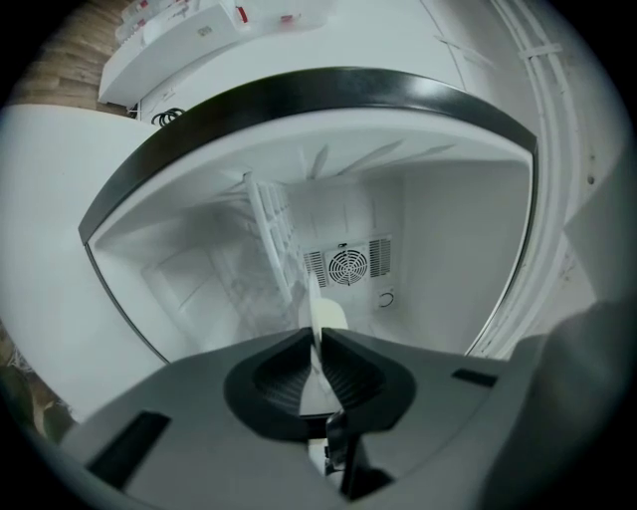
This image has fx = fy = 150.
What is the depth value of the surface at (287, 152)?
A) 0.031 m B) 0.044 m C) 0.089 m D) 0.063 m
D)

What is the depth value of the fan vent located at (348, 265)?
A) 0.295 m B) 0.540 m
A)

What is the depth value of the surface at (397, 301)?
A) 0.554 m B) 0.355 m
B)

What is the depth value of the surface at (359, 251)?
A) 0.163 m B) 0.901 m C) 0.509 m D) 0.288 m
D)

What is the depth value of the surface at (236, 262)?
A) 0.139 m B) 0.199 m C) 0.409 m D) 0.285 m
D)

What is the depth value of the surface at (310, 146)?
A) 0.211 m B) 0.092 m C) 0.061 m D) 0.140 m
C)

